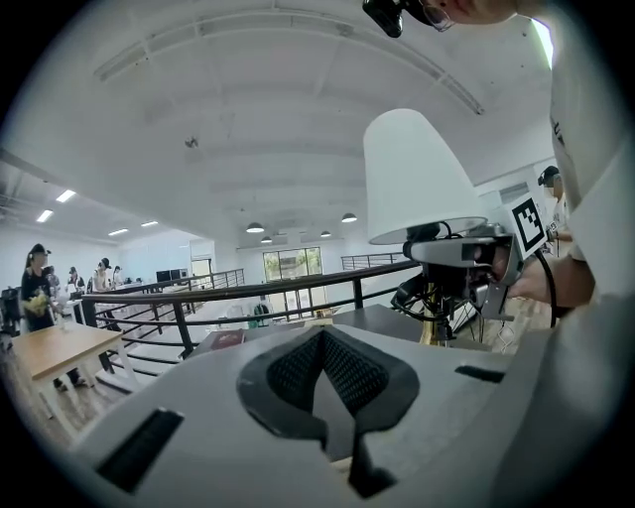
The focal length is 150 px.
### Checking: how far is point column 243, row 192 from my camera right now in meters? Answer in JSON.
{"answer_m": 4.59}

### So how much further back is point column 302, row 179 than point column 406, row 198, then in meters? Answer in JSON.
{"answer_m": 4.40}

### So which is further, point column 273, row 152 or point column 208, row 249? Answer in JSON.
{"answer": "point column 208, row 249"}

